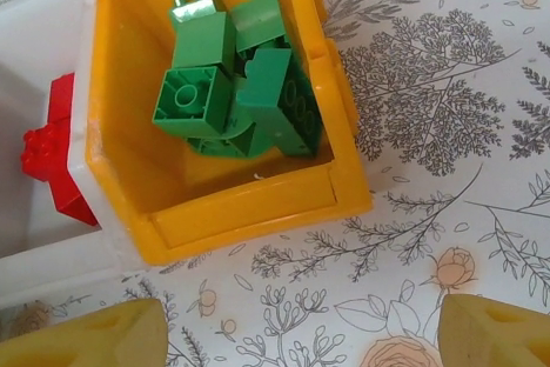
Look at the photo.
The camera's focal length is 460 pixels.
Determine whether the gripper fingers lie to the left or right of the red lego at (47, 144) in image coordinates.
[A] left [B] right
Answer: B
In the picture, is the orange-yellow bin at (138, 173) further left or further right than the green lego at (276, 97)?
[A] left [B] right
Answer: A
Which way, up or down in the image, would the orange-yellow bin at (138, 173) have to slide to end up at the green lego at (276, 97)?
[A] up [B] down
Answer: A
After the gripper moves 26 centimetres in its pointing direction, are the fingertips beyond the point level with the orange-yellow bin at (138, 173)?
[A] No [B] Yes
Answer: B
